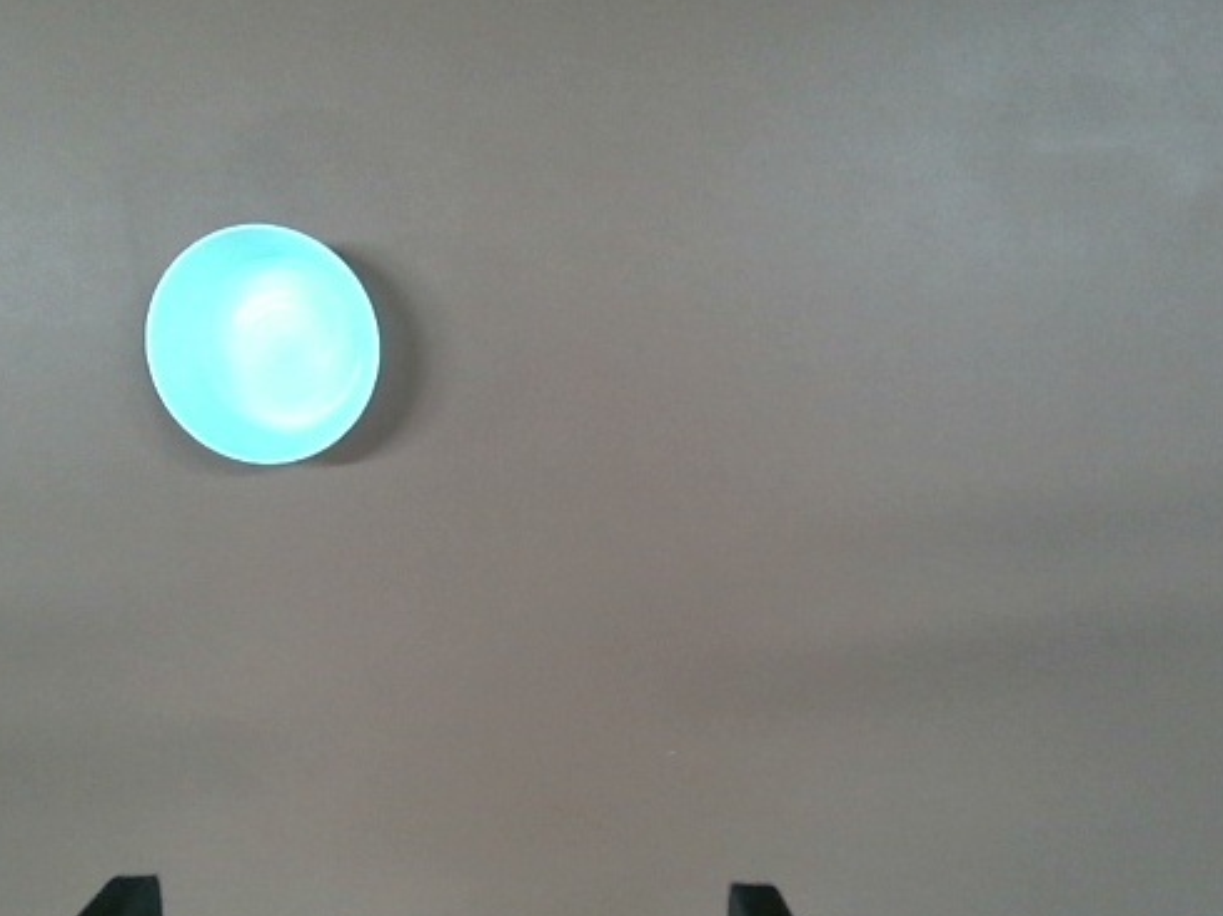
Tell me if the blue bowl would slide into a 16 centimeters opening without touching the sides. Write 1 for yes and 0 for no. 1
